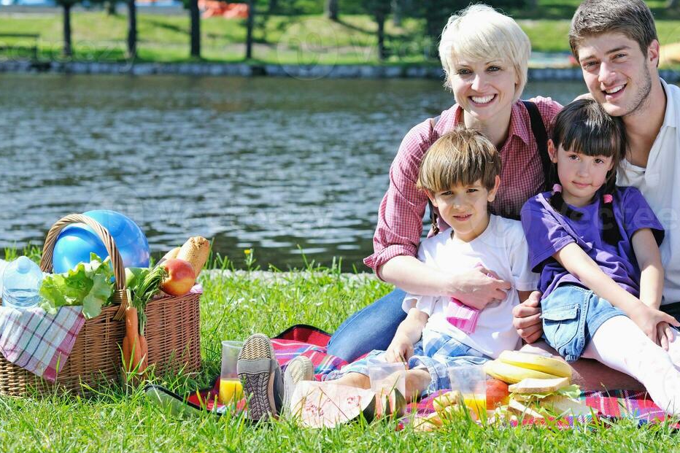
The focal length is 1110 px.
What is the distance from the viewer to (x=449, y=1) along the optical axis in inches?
1505

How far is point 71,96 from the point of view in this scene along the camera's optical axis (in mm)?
26440

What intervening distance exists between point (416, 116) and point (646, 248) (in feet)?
61.4

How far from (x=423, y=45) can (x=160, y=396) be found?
35.1m

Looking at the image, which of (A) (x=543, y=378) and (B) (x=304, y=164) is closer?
(A) (x=543, y=378)

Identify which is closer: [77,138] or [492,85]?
[492,85]

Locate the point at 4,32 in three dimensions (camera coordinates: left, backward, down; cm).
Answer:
(1231, -4110, -712)

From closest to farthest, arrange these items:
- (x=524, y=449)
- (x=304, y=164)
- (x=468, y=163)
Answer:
(x=524, y=449), (x=468, y=163), (x=304, y=164)

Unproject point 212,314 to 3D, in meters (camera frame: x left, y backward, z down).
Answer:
(0.64, -5.59, 0.44)

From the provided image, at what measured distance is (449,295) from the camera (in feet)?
14.7

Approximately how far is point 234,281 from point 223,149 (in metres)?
11.3

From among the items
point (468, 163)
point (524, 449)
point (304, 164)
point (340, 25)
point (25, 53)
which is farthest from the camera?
point (340, 25)

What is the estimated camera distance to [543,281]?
452cm

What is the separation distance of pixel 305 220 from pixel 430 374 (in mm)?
7287

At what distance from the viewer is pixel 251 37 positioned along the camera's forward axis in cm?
3939

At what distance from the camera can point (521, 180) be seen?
474 cm

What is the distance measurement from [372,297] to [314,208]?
6.22 metres

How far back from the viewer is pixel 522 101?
4.87 meters

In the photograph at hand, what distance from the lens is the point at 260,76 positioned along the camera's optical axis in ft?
117

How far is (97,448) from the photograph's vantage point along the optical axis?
11.9ft

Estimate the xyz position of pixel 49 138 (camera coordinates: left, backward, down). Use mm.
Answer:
(4809, -18488, -1460)

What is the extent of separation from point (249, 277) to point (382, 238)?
2077 mm

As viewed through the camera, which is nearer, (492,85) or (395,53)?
(492,85)
